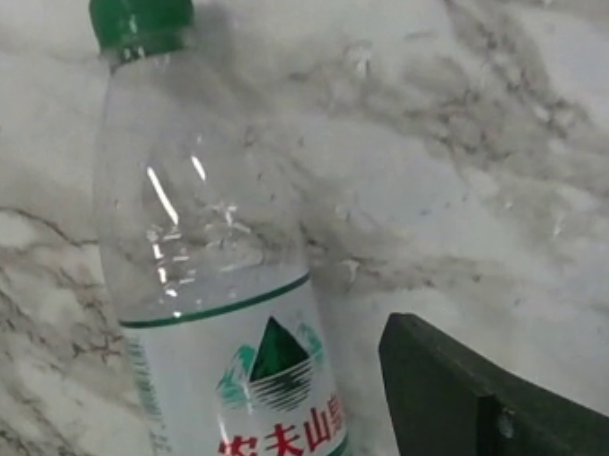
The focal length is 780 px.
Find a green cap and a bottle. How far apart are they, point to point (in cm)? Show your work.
Green cap: pixel (139, 6), depth ≈ 23.3 cm
Bottle: pixel (202, 245), depth ≈ 28.4 cm
Gap in the image plane ≈ 7.5 cm
Depth gap = 28.4 - 23.3 = 5.1 cm
Straight-line distance = sqrt(gap in the image plane^2 + depth gap^2) = sqrt(7.5^2 + 5.1^2) = 9.1 cm
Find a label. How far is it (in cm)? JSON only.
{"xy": [234, 368], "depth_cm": 22.3}
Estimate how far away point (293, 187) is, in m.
0.274
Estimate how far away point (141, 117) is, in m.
0.282
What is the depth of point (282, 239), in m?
0.277
